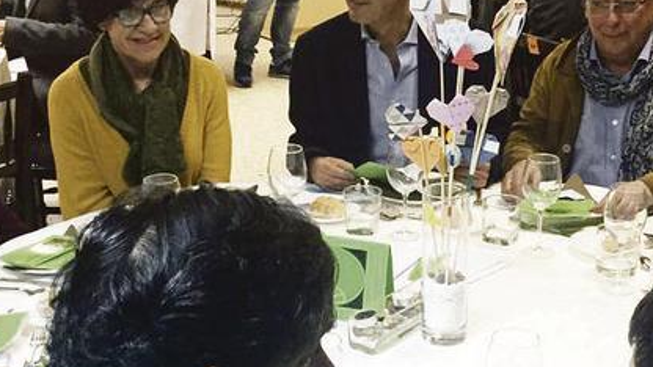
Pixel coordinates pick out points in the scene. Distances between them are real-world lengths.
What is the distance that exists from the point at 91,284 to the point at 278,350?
198 mm

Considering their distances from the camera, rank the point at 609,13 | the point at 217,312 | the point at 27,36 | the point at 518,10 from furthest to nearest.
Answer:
the point at 27,36 → the point at 609,13 → the point at 518,10 → the point at 217,312

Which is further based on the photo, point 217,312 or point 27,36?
point 27,36

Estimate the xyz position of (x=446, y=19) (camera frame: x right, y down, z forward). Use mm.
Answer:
(229, -311, 2034)

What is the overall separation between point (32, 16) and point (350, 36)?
2029mm

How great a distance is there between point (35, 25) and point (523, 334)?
10.9 feet

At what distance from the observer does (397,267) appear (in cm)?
236

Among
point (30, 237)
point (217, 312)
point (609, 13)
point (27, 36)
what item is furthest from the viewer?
point (27, 36)

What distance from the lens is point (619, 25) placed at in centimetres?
308

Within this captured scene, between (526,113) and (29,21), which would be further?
(29,21)

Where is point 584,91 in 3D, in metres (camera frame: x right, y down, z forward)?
(0.80, -0.29, 3.27)

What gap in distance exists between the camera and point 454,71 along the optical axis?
3.50 m

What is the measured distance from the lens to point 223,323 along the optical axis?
40.5 inches

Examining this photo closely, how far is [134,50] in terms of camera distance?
310cm

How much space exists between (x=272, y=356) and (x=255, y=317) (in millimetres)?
46

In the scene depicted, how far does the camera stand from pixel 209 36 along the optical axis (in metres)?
7.47

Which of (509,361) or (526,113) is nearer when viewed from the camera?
(509,361)

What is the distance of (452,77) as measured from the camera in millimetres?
3514

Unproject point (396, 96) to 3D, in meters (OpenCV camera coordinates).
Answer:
(0.23, -0.28, 3.44)

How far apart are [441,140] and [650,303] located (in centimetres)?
96

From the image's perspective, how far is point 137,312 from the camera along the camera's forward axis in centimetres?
104

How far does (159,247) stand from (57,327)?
156mm

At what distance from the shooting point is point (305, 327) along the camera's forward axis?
1080mm
